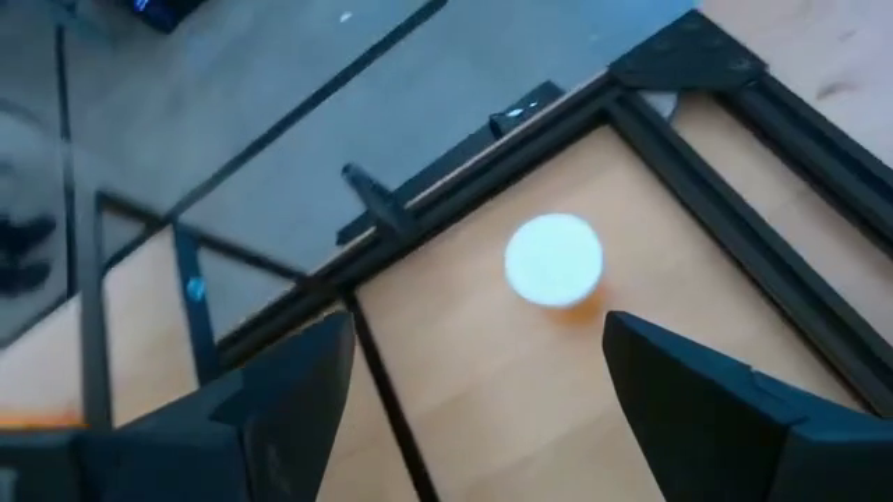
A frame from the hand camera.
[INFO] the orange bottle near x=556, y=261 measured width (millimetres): 45
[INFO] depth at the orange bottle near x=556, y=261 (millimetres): 209
